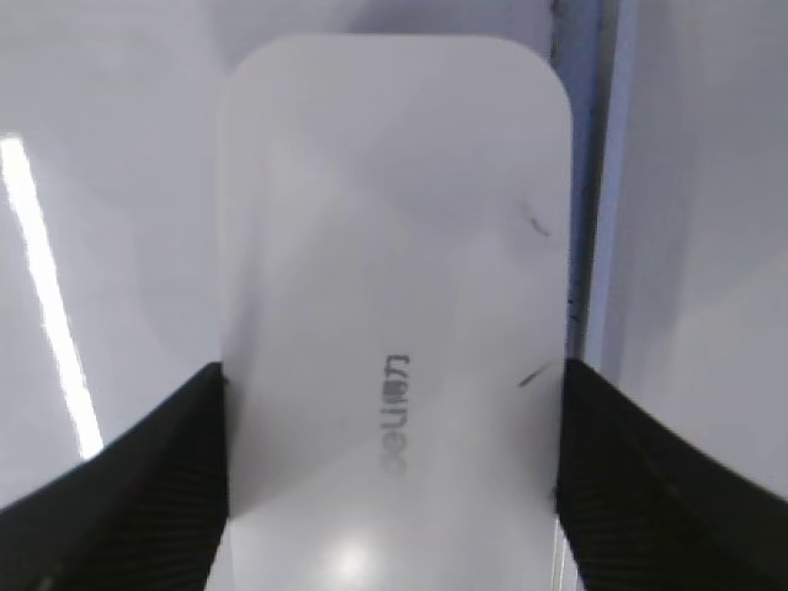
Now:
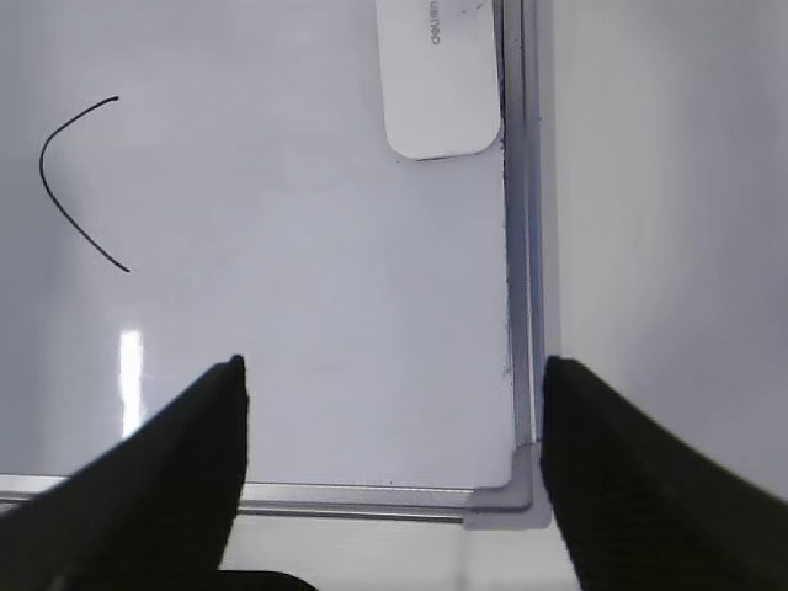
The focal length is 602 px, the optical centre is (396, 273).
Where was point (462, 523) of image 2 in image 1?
out of view
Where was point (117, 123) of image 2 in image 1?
out of view
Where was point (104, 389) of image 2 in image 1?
out of view
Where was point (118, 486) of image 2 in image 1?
on the gripper
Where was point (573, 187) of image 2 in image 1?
hidden
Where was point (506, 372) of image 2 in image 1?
out of view
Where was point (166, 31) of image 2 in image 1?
out of view
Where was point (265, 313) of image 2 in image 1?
out of view
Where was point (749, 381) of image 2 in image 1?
out of view
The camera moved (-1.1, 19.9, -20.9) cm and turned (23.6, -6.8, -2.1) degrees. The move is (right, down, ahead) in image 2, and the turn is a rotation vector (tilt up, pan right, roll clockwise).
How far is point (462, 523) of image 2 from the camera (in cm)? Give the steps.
Same point in image 1: out of view, so can't triangulate
Depth ≈ 35.8 cm
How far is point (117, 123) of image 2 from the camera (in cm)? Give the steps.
Same point in image 1: out of view, so can't triangulate
Depth ≈ 38.3 cm
